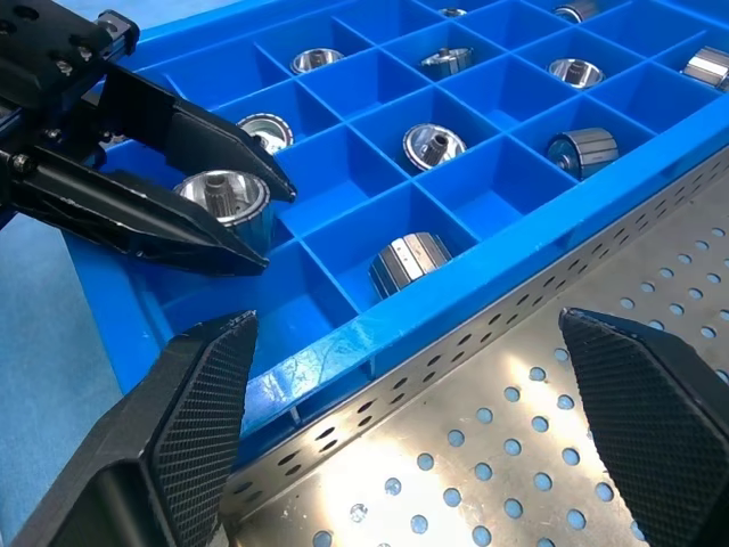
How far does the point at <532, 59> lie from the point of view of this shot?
27.1 centimeters.
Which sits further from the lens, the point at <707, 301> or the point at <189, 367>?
The point at <707, 301>.
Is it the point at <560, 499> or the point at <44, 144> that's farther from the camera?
The point at <560, 499>.
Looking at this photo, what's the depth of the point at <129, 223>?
13.5 centimeters.
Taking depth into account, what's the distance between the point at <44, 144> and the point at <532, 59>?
25.9 centimeters.
